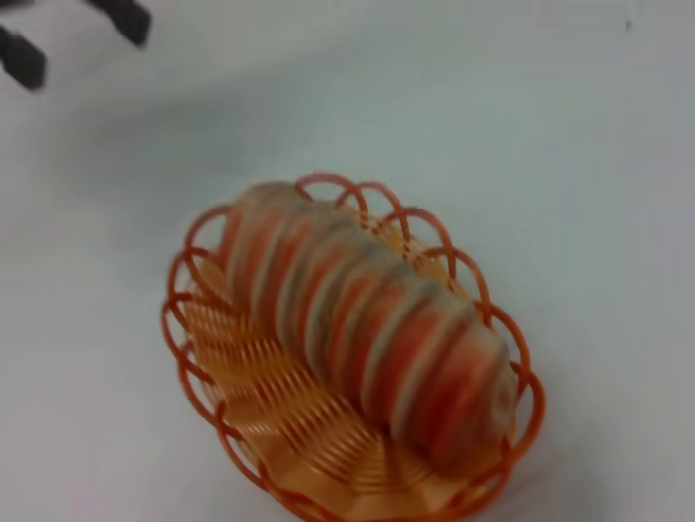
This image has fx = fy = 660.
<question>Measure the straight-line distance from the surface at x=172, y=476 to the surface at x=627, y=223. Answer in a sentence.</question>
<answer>It's about 9.5in.</answer>
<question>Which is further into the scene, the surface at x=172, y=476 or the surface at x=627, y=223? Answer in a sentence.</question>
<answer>The surface at x=627, y=223 is farther.</answer>
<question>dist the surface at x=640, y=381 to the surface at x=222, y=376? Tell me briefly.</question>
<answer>About 6.8in, straight-line.</answer>
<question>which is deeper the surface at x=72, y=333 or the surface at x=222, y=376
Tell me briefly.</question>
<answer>The surface at x=72, y=333, I'd say.</answer>
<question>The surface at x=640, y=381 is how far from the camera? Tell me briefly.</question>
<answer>Roughly 10.8in.</answer>
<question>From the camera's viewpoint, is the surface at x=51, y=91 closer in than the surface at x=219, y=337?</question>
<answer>nope</answer>
